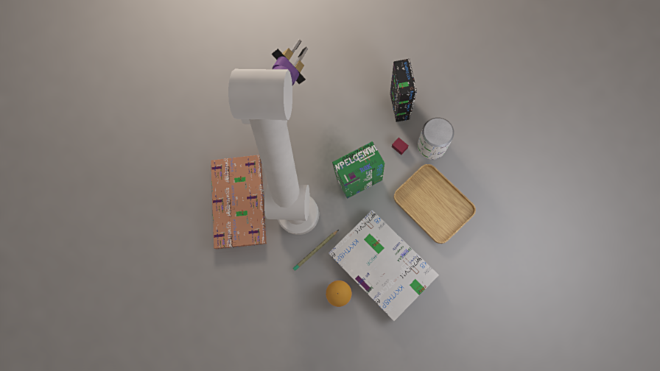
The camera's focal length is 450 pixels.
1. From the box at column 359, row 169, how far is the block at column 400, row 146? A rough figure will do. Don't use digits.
Twenty centimetres.
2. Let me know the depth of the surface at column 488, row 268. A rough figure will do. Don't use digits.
One hundred nine centimetres.
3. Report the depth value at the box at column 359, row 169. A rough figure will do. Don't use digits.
One hundred centimetres.
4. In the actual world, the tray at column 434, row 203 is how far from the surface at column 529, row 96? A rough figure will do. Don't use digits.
Thirty-eight centimetres.
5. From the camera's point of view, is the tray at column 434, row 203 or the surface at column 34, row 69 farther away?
The surface at column 34, row 69.
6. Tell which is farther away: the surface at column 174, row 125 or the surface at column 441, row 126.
The surface at column 174, row 125.
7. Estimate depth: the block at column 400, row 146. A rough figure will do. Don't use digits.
One hundred fifteen centimetres.
